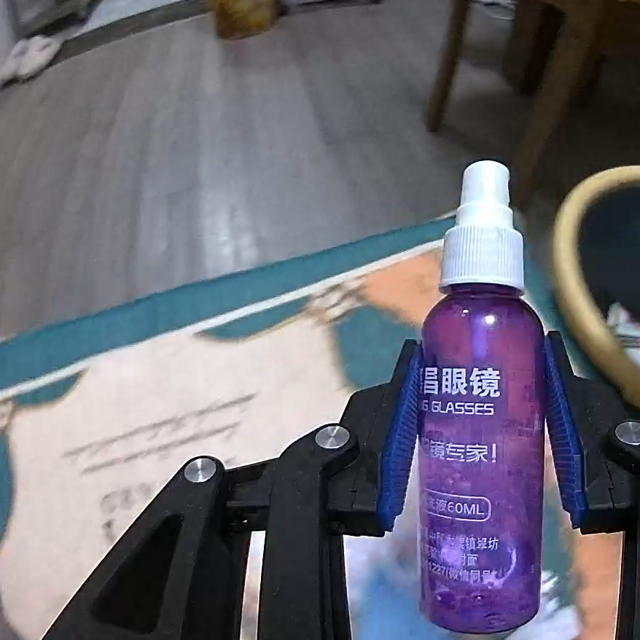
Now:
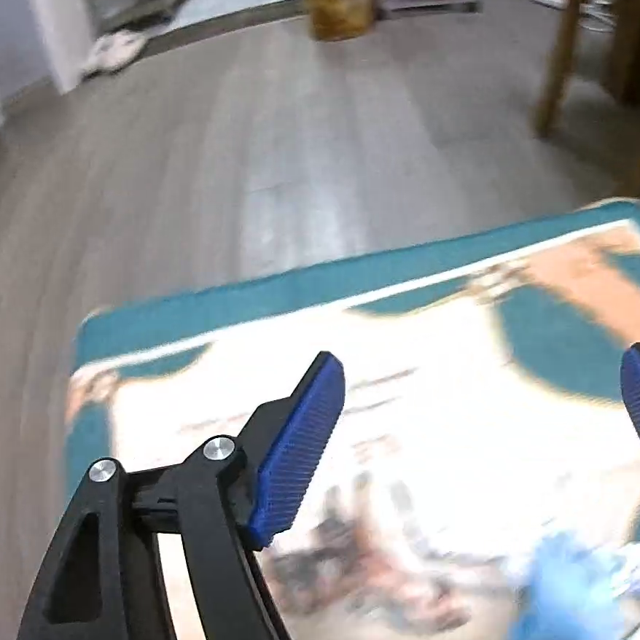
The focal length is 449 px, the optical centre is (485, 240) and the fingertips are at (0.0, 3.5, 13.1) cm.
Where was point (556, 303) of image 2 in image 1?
[394, 323]
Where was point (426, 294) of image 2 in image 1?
[268, 317]
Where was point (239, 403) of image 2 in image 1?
[108, 430]
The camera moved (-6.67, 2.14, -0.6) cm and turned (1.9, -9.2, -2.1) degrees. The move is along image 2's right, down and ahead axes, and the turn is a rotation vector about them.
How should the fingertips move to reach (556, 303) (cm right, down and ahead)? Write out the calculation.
In image 1: (394, 323)
Lens distortion: small
Corrected for the turn = (394, 323) rotated by (-1.9, 9.2, 2.1) degrees = (464, 335)
Shift in x = 464 - 556 = -92 px
Pixels from centre = 464 - 485 = -21 px
Depth = (focal length * move right - pixels from centre * move ahead) / shift = (449 * (-6.67) - (-21) * (-0.6)) / (-92) = (-2994.83 - 12.6) / (-92) = -3007.43 / (-92) = 32.7 cm
Right of the camera = (x - centre x) * depth / focal length = (556 - 485) * 32.7 / 449 = 5.2 cm
Down from the camera = (y - centre y) * depth / focal length = (303 - 240) * 32.7 / 449 = 4.6 cm
From the fingertips = (right, down, depth) - fingertips = (5.2, 4.6, 32.7) - (0.0, 3.5, 13.1) = (5.2, 1.1, 19.6) cm
Between the fingers? no
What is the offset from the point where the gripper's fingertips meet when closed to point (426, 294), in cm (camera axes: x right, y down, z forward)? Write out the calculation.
In image 1: (268, 317)
Lens distortion: too large to triangulate
Estimated depth: about 31.5 cm
Right of the camera = (x - centre x) * depth / focal length = (426 - 485) * 31.5 / 449 = -4.1 cm
Down from the camera = (y - centre y) * depth / focal length = (294 - 240) * 31.5 / 449 = 3.8 cm
From the fingertips = (right, down, depth) - fingertips = (-4.1, 3.8, 31.5) - (0.0, 3.5, 13.1) = (-4.1, 0.3, 18.4) cm
Between the fingers? no
